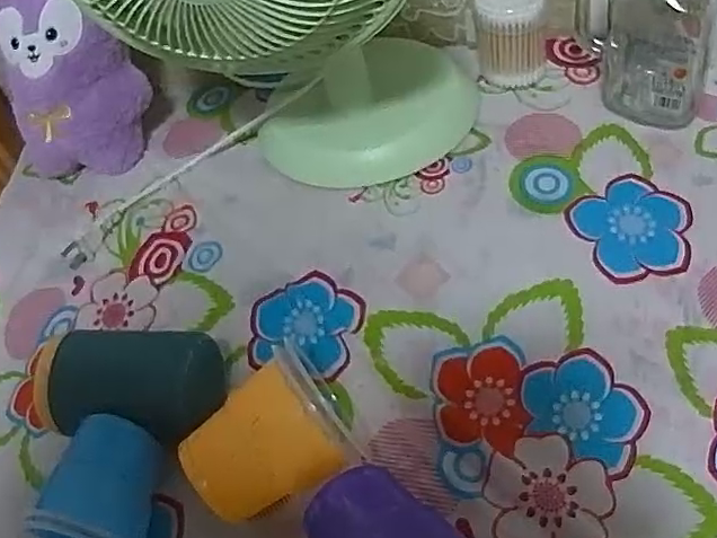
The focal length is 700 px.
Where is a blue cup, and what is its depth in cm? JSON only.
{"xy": [102, 487], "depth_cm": 33.4}
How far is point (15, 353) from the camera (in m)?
0.464
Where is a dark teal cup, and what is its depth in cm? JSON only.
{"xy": [135, 379], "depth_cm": 37.0}
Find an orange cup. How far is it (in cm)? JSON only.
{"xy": [264, 444], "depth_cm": 33.1}
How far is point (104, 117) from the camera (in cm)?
50.5
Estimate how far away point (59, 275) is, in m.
0.497
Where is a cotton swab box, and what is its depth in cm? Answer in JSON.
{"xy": [510, 33], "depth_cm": 48.1}
